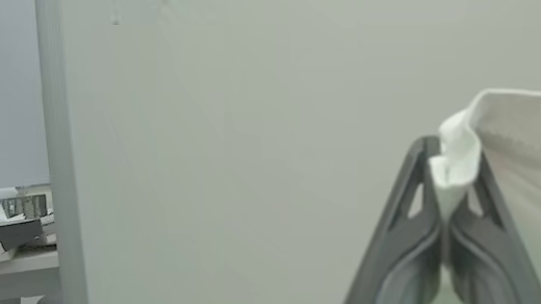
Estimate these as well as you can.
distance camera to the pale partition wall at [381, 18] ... 57.9 cm
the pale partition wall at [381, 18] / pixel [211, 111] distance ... 22.6 cm
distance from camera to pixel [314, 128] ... 60.5 cm
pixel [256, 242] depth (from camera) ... 62.9 cm
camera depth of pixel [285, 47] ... 60.5 cm
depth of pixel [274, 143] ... 61.7 cm
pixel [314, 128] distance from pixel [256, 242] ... 14.9 cm
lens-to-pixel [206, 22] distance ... 62.3 cm
